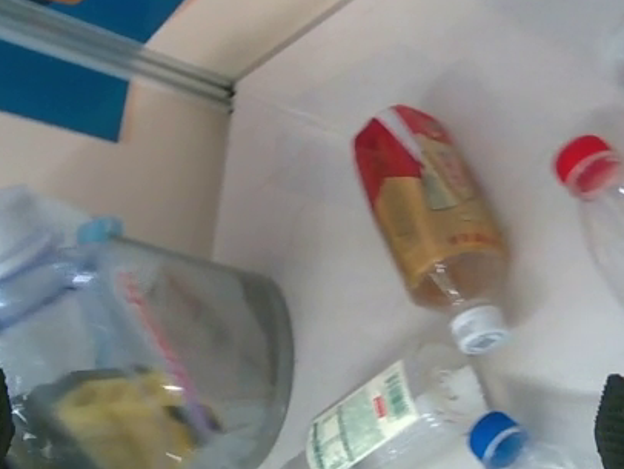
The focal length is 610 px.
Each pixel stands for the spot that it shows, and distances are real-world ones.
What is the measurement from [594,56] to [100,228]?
0.382 m

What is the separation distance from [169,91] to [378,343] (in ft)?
1.842

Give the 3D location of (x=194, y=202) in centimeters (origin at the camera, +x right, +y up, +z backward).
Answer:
(-17.3, 4.8, -88.5)

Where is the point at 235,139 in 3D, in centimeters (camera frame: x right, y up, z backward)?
(-10.5, 13.1, -82.0)

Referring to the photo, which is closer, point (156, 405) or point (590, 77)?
point (156, 405)

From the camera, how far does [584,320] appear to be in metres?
0.352

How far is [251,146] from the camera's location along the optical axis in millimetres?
771

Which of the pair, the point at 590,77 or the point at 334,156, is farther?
the point at 334,156

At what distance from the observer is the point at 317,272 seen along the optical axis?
1.923ft

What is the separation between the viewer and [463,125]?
0.461 meters

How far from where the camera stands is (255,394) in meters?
0.564

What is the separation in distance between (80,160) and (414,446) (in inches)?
23.80

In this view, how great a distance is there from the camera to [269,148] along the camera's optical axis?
2.389ft

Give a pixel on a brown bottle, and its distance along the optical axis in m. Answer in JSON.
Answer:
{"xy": [429, 209], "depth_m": 0.388}

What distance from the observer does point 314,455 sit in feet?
1.417

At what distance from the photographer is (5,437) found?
97 millimetres

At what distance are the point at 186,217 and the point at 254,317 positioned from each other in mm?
324

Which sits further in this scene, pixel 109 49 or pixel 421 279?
pixel 109 49
